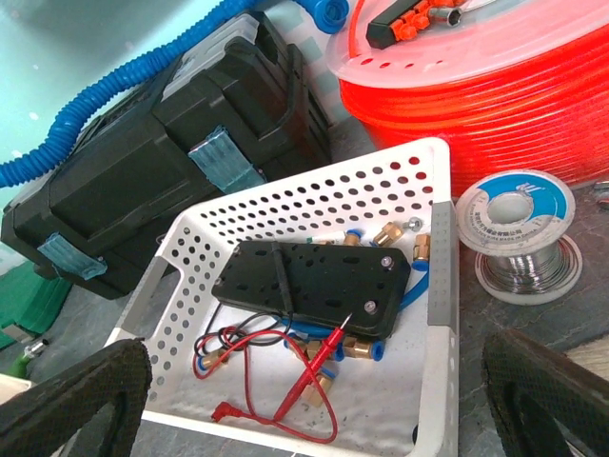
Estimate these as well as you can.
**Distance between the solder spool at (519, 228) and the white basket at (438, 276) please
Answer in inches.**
2.3 inches

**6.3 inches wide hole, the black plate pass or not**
yes

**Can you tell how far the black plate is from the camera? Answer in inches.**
12.3 inches.

